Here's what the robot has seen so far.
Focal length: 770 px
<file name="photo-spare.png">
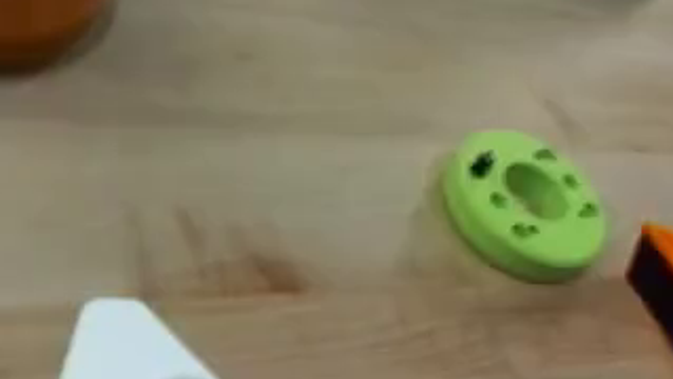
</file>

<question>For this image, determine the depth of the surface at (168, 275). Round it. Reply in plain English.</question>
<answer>Estimated at 31 cm.</answer>
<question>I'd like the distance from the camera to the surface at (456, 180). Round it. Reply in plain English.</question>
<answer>Somewhere near 39 cm.</answer>
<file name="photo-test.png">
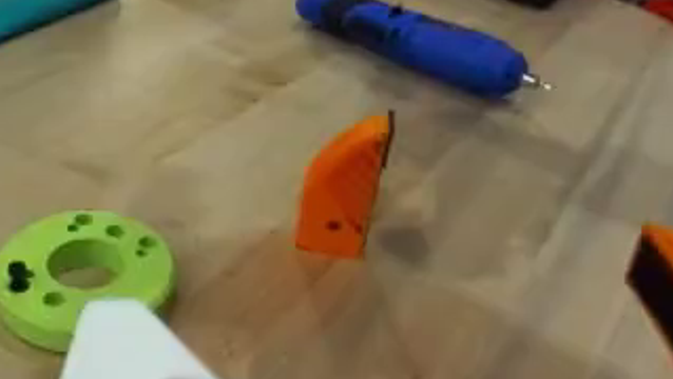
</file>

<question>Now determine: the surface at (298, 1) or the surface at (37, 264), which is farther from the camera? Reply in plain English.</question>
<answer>The surface at (298, 1), I'd say.</answer>
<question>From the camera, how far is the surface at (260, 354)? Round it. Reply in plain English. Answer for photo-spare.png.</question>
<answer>Approximately 30 cm.</answer>
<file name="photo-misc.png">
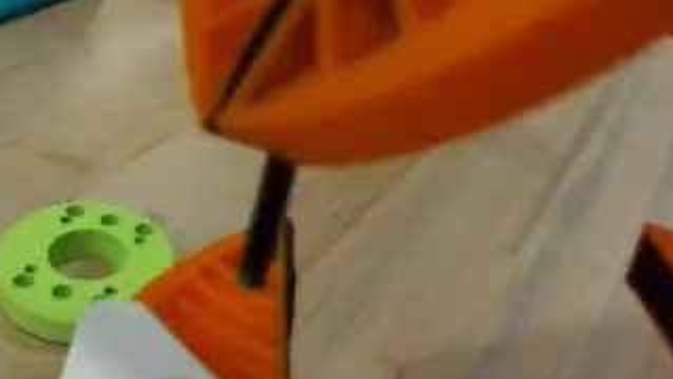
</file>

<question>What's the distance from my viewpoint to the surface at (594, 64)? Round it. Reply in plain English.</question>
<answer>I'd say 10 cm.</answer>
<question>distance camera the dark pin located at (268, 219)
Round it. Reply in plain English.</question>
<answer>About 11 cm.</answer>
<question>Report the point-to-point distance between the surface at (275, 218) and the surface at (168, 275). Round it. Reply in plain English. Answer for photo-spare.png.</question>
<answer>My estimate is 6 cm.</answer>
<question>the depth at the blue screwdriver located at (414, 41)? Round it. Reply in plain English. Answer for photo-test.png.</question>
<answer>The camera is 64 cm from the blue screwdriver located at (414, 41).</answer>
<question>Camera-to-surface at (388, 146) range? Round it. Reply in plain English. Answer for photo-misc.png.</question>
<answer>The camera is 11 cm from the surface at (388, 146).</answer>
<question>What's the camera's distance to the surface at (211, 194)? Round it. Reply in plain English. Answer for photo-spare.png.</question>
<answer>I'd estimate 34 cm.</answer>
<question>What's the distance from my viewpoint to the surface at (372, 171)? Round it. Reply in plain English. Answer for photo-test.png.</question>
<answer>About 41 cm from the camera.</answer>
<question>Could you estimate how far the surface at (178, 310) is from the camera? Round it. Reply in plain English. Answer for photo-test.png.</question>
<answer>The depth is 39 cm.</answer>
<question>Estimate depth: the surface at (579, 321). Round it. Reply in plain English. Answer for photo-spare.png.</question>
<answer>The surface at (579, 321) sits about 39 cm away.</answer>
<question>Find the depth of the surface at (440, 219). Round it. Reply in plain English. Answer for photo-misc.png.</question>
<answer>49 cm, roughly.</answer>
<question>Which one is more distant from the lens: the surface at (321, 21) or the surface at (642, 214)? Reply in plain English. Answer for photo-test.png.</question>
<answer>Looks like the surface at (321, 21).</answer>
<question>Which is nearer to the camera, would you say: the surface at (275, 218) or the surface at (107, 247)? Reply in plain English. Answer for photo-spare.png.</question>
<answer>The surface at (107, 247), it seems.</answer>
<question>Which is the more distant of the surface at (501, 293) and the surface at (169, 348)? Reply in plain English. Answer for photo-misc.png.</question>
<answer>The surface at (501, 293) is further.</answer>
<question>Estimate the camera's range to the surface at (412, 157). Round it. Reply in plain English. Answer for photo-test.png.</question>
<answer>That's 55 cm.</answer>
